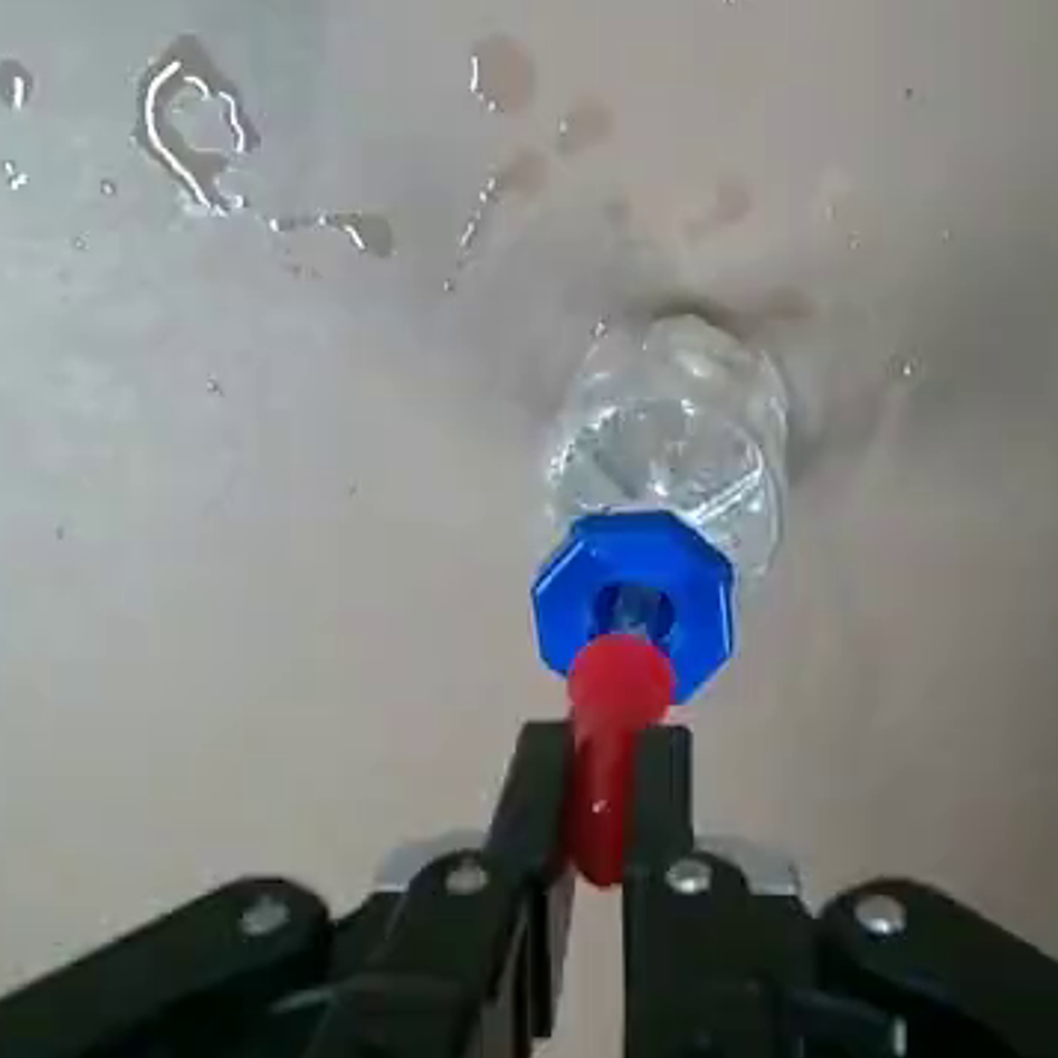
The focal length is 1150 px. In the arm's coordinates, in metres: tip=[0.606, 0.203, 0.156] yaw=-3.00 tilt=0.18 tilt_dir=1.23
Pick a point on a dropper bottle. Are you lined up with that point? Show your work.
Dropper bottle: at (656, 478)
Where the gripper would land: (642, 644)
Error right in the image ≈ -0.003 m
Error up in the image ≈ 0.010 m
Image right, in the arm's axes = (cos(yaw), sin(yaw)) = (cos(-3.00), sin(-3.00)) = (-0.990, -0.141)
Image up, in the arm's axes = (-sin(yaw), cos(yaw)) = (0.141, -0.990)
Move = error right * image right + error up * image up = -0.003 * (-0.990, -0.141) + 0.010 * (0.141, -0.990) = (0.004, -0.009) m
New position = tip + move = (0.606, 0.203) + (0.004, -0.009) = (0.610, 0.194) m
Distance to move = sqrt(0.004^2 + (-0.009)^2) = 0.010 m
Lined up (within 0.02 m)? 0.010 < 0.02, so yes
